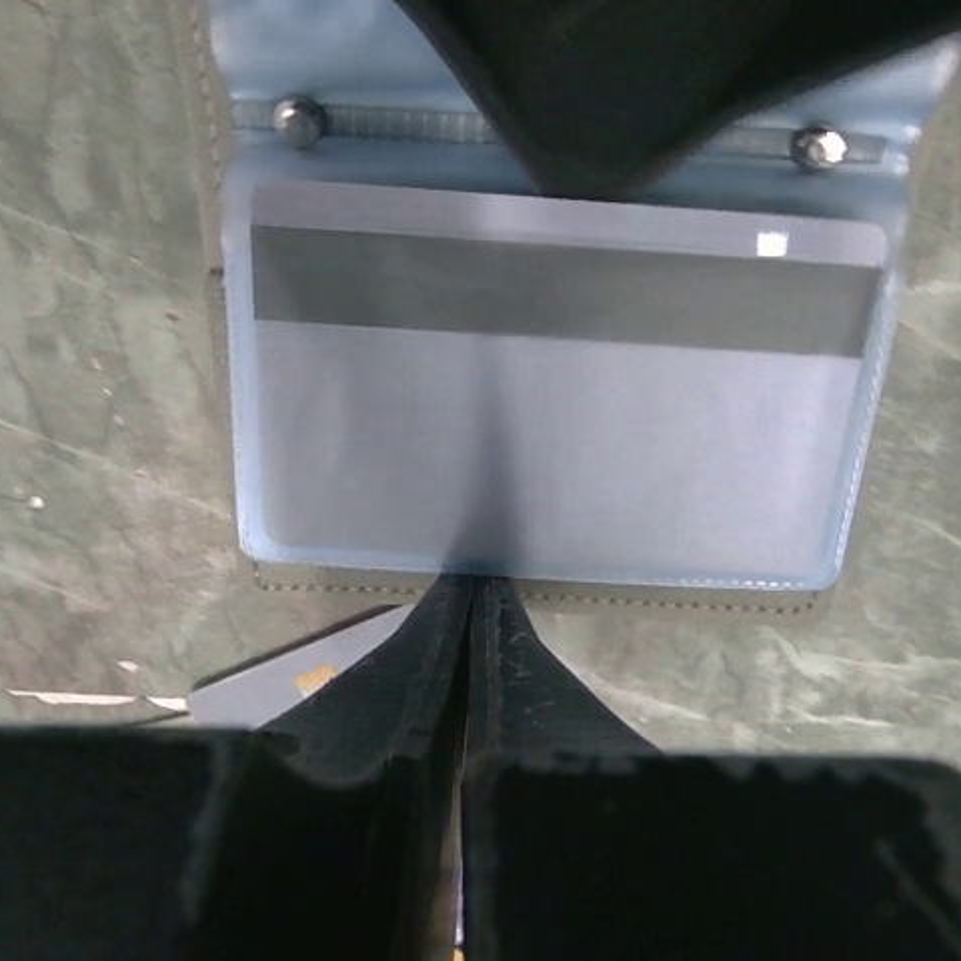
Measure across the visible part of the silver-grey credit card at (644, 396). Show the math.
True size ≈ 9.4 cm
Endpoints: (237, 367), (868, 413)
Size in the image = sqrt((868 - 237)^2 + (413 - 367)^2) = 633 px
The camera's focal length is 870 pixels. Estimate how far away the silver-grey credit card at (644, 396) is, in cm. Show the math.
Depth = focal length * true size / size in the image = 870 * 9.4 / 633 = 12.9 cm
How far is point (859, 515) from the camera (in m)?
0.151
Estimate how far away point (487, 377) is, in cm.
12.6
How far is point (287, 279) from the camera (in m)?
0.121
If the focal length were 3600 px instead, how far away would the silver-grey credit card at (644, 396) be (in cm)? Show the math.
Depth = focal length * true size / size in the image = 3600 * 9.4 / 633 = 53.5 cm
